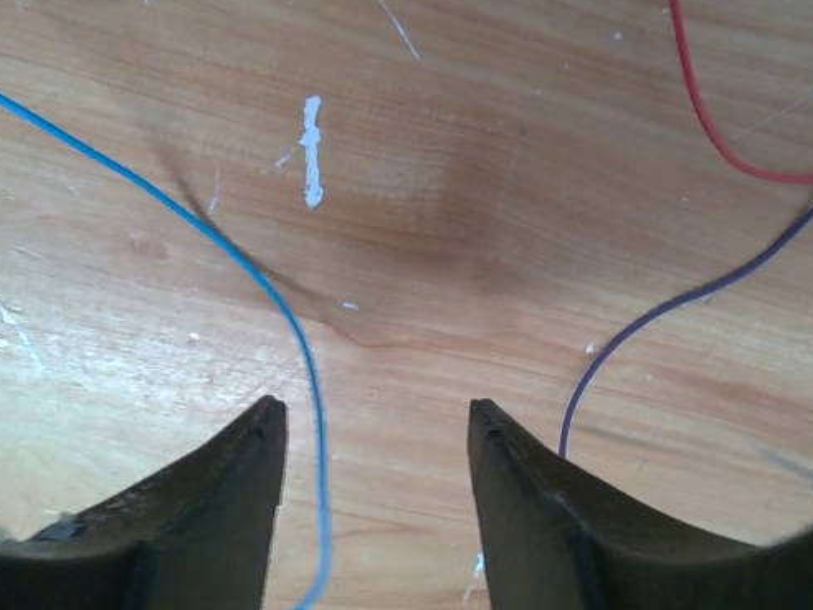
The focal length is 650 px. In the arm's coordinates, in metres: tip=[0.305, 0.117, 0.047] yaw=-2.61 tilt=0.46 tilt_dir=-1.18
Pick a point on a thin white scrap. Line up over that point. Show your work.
Thin white scrap: pixel (313, 187)
Where the gripper would land: (348, 353)
Offset right in the picture ≈ -0.008 m
Offset up in the picture ≈ 0.045 m
Picture right, in the arm's axes = (cos(yaw), sin(yaw)) = (cos(-2.61), sin(-2.61)) = (-0.862, -0.507)
Picture up, in the arm's axes = (-sin(yaw), cos(yaw)) = (0.507, -0.862)
Move = offset right · picture right + offset up · picture up = -0.008 · (-0.862, -0.507) + 0.045 · (0.507, -0.862) = (0.030, -0.035) m
Target = tip + move = (0.305, 0.117) + (0.030, -0.035) = (0.335, 0.082) m
Distance to move = √(0.030² + (-0.035)²) = 0.046 m
Lined up before the move (within 0.02 m)? 0.046 ≥ 0.02, so no
